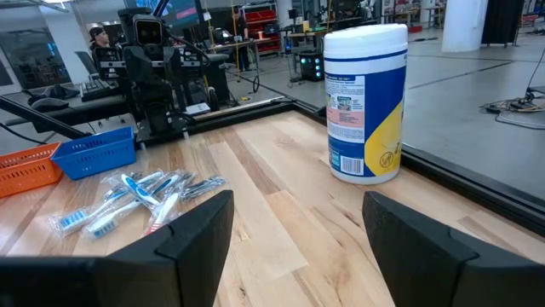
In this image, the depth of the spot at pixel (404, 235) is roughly 8 centimetres.
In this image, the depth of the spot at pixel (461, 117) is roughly 276 centimetres.
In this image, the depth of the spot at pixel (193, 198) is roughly 44 centimetres.
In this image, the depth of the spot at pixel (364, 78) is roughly 34 centimetres.
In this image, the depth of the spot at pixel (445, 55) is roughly 524 centimetres.
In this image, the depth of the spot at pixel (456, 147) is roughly 225 centimetres.
